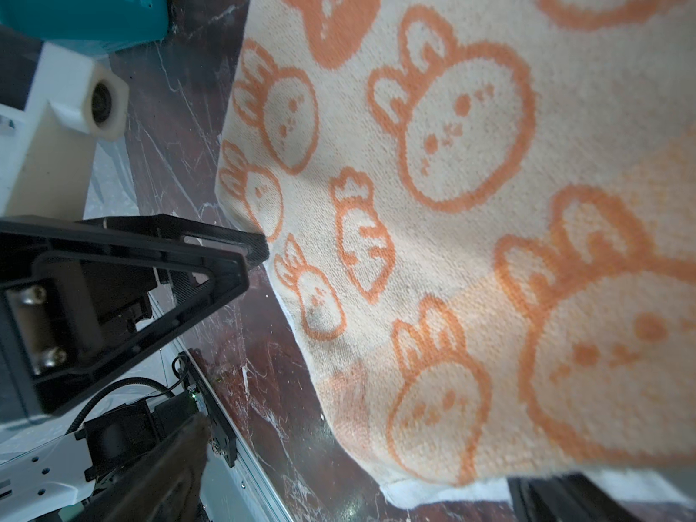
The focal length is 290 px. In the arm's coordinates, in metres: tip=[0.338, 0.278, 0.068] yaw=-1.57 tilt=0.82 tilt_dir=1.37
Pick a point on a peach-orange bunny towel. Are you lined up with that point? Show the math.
Peach-orange bunny towel: pixel (501, 172)
Spot straight below the gripper: (426, 362)
Gap right in the picture: about 0.019 m
Gap up in the picture: about 0.074 m
Picture right, in the arm's axes = (cos(yaw), sin(yaw)) = (cos(-1.57), sin(-1.57)) = (0.001, -1.000)
Picture up, in the arm's axes = (-sin(yaw), cos(yaw)) = (1.000, 0.001)
Move = gap right * picture right + gap up * picture up = 0.019 * (0.001, -1.000) + 0.074 * (1.000, 0.001) = (0.074, -0.019) m
Goal = tip + move = (0.338, 0.278) + (0.074, -0.019) = (0.412, 0.259) m
Distance to move = sqrt(0.074^2 + (-0.019)^2) = 0.076 m
Lined up (within 0.02 m)? 0.076 >= 0.02, so no
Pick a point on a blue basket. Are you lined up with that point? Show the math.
Blue basket: pixel (92, 26)
Spot straight below the gripper: (426, 362)
Gap right in the picture: about -0.258 m
Gap up in the picture: about 0.164 m
Picture right, in the arm's axes = (cos(yaw), sin(yaw)) = (cos(-1.57), sin(-1.57)) = (0.001, -1.000)
Picture up, in the arm's axes = (-sin(yaw), cos(yaw)) = (1.000, 0.001)
Move = gap right * picture right + gap up * picture up = -0.258 * (0.001, -1.000) + 0.164 * (1.000, 0.001) = (0.164, 0.258) m
Goal = tip + move = (0.338, 0.278) + (0.164, 0.258) = (0.502, 0.536) m
Distance to move = sqrt(0.164^2 + 0.258^2) = 0.306 m
Lined up (within 0.02 m)? 0.306 >= 0.02, so no
